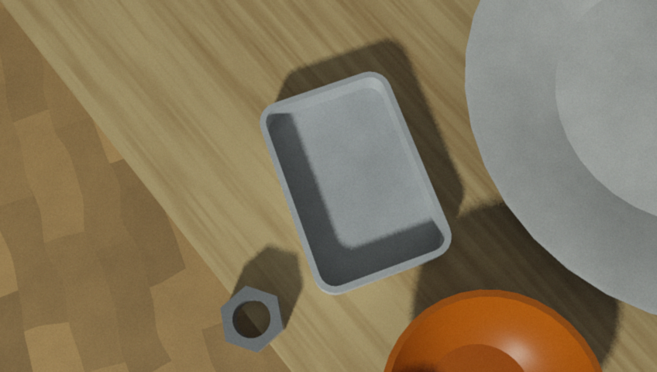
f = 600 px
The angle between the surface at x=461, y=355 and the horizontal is 0°.
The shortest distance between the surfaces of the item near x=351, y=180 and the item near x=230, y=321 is 2 cm.
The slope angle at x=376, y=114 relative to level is 0°.
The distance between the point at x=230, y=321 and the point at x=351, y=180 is 9 cm.
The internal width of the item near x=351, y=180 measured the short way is 6 cm.
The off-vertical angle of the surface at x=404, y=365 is 32°.
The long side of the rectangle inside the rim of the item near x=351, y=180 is 9 cm.
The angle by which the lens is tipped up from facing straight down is 14°.
